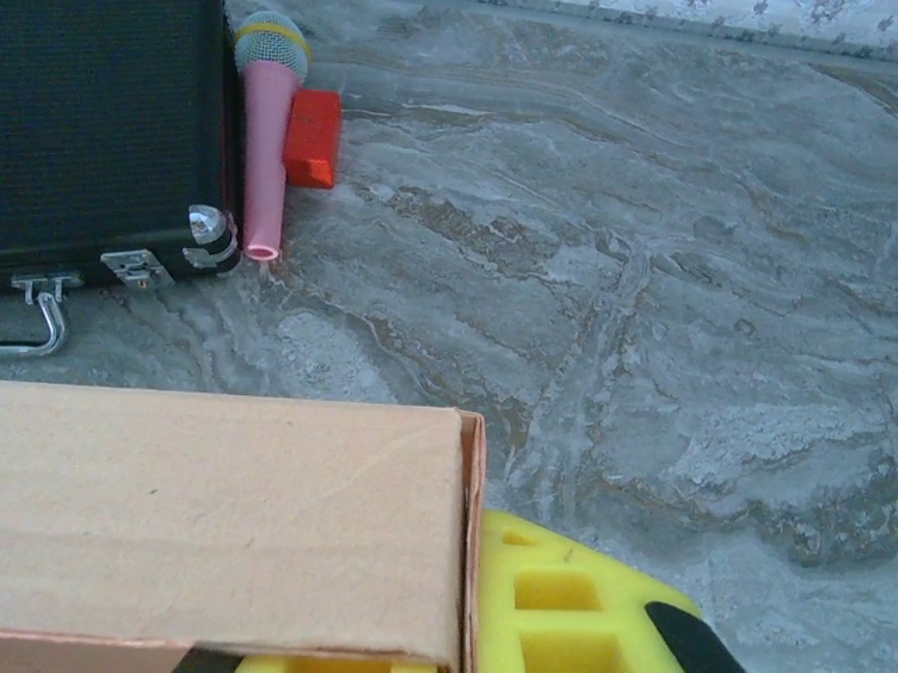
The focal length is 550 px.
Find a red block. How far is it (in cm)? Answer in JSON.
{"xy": [316, 115], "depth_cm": 36.5}
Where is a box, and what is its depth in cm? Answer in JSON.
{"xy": [176, 522], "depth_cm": 6.3}
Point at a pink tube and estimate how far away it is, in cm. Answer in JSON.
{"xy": [270, 83], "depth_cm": 36.2}
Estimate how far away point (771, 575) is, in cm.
31.5
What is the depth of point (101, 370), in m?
0.320
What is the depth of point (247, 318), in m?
0.340
